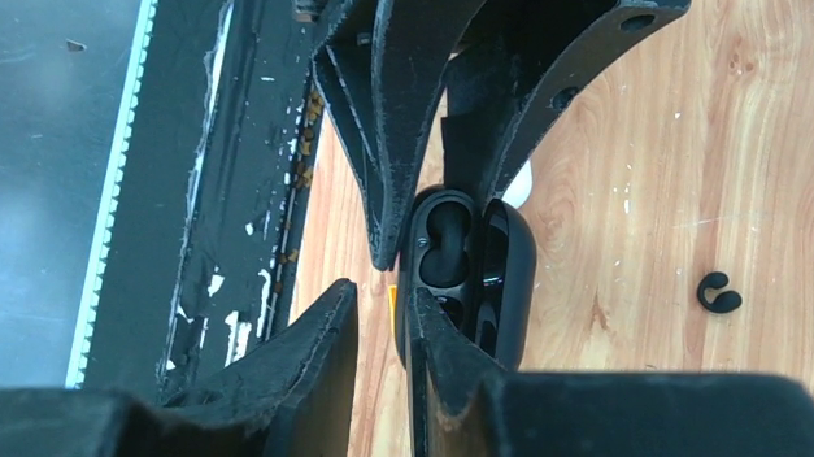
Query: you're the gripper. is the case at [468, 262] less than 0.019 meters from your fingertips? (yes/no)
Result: no
